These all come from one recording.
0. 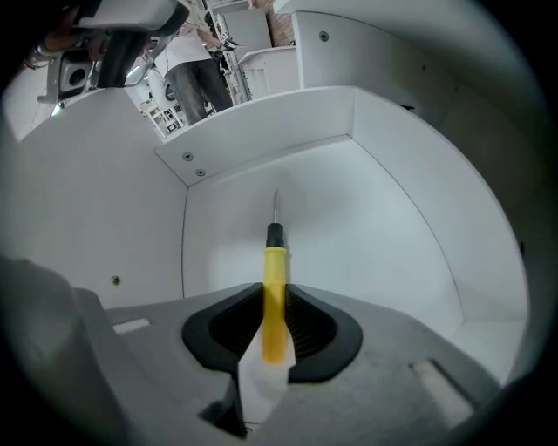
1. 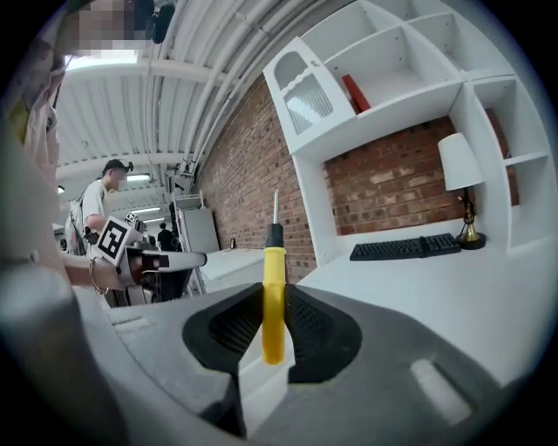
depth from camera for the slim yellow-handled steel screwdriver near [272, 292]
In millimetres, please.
101

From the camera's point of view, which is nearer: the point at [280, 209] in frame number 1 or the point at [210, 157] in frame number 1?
point at [280, 209] in frame number 1

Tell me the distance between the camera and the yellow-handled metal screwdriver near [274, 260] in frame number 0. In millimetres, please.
109

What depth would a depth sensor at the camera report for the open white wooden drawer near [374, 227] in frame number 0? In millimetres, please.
124

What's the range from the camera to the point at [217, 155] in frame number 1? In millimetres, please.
1885

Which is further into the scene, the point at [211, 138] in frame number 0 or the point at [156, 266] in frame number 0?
point at [211, 138] in frame number 0

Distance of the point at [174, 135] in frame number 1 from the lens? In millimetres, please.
1777

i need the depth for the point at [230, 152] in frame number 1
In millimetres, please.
1563

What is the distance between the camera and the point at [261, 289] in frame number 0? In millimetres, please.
98

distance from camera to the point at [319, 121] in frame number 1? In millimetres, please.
409

